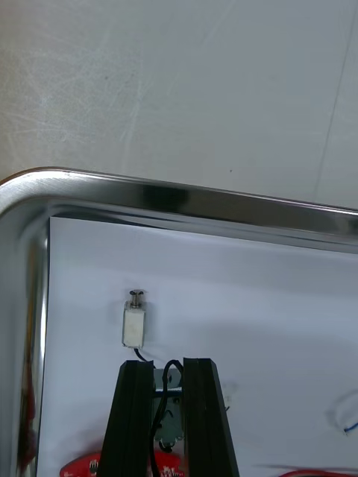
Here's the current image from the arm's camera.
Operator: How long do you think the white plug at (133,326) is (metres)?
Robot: About 0.028 metres, I think.
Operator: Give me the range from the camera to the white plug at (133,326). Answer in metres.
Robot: Depth: 0.144 metres.
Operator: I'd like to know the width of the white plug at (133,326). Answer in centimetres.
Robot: Approximately 1.1 centimetres.
